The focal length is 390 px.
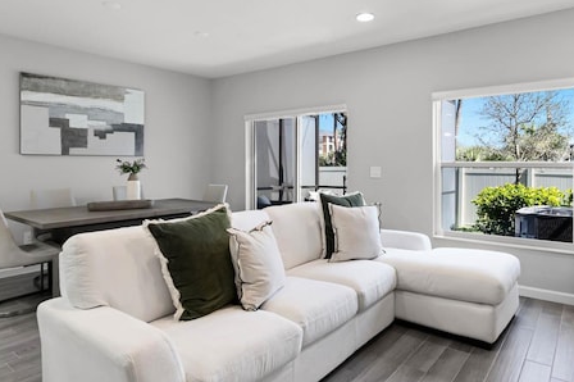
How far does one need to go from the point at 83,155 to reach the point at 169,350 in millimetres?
4044

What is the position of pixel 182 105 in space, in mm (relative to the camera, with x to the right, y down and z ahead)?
(-1540, -1284, 5811)

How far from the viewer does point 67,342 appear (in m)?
1.66

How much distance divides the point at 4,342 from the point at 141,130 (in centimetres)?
310

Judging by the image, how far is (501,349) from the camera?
2481 mm

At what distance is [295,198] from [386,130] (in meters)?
1.76

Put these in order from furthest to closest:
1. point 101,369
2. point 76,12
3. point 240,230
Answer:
point 76,12 > point 240,230 > point 101,369

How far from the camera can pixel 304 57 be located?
474cm

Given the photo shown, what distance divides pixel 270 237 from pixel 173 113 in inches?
156

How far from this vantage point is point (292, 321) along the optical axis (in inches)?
77.1

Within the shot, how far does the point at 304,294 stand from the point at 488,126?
2699 mm

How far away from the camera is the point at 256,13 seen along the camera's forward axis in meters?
3.37

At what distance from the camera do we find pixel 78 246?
183cm

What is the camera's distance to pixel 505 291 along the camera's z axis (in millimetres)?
2467

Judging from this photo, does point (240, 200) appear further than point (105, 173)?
Yes

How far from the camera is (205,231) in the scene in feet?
6.79

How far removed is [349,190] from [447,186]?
3.88 feet

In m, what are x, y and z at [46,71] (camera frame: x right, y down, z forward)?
(-2.68, -1.36, 4.47)

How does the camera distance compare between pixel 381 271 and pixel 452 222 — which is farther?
pixel 452 222

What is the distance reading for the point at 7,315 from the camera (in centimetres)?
326

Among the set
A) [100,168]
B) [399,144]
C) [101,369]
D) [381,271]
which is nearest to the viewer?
[101,369]

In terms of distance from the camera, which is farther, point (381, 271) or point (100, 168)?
point (100, 168)

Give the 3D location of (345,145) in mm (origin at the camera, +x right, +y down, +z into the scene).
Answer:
(734, -571, 4718)
